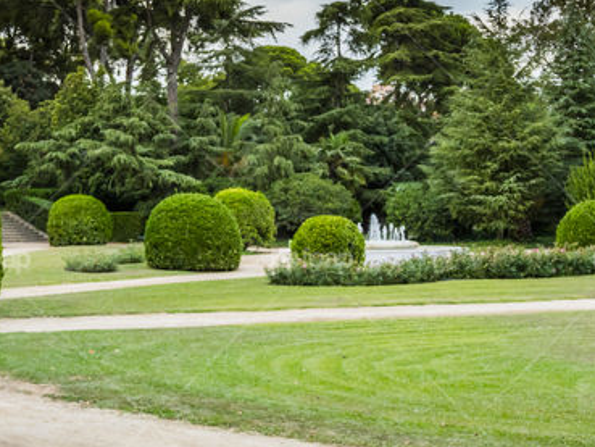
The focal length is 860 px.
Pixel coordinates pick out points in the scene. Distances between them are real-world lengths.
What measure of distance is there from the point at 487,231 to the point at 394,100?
12.8 metres

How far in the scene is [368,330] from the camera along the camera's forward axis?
465 inches

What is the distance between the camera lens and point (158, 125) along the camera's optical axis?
3584cm

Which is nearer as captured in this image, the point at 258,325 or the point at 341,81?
the point at 258,325

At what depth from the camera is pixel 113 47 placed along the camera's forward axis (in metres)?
46.7

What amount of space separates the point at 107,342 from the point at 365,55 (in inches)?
1263

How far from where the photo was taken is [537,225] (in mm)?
34588

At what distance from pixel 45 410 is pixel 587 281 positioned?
15.0 m

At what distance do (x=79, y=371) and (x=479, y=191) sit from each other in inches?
979

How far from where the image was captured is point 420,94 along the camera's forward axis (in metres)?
41.9

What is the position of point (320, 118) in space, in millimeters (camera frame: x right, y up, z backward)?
(951, 4441, -37553)

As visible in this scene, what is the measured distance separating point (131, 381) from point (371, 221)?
96.7 feet

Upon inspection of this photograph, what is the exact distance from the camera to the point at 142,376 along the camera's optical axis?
8.51m

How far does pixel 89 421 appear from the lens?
6769mm

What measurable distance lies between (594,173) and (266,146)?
40.0 ft

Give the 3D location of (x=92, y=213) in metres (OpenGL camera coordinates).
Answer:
(-7.69, 0.32, -32.27)

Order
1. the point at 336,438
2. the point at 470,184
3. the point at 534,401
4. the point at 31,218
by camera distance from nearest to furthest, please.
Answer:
the point at 336,438 → the point at 534,401 → the point at 470,184 → the point at 31,218

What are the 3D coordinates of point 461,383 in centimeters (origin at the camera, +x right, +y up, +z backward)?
(162, -158, -843)

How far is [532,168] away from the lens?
3220cm

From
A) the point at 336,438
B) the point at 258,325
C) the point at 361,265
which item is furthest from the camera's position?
the point at 361,265

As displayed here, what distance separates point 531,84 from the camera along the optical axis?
110 feet

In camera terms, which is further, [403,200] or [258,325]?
[403,200]
